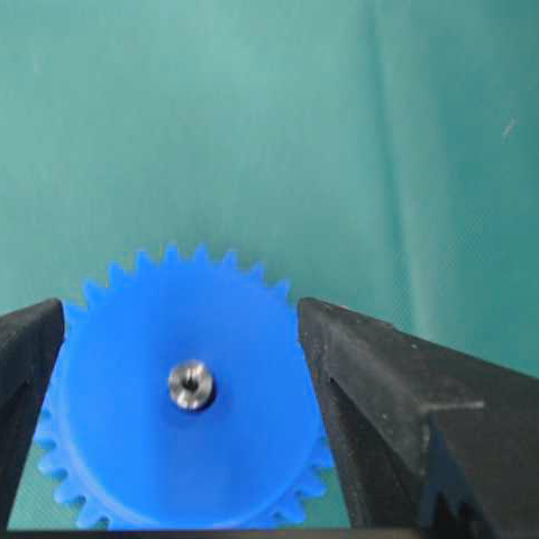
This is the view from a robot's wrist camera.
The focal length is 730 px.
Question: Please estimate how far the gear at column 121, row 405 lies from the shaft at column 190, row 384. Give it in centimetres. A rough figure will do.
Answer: 2 cm.

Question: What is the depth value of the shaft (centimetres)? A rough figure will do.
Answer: 19 cm.

